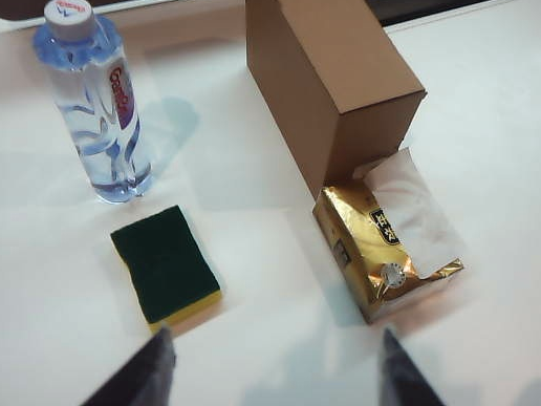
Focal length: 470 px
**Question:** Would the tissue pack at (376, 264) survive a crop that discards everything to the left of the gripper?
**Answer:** yes

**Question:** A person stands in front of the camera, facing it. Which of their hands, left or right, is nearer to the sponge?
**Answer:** right

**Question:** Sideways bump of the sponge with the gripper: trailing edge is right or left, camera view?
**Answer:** right

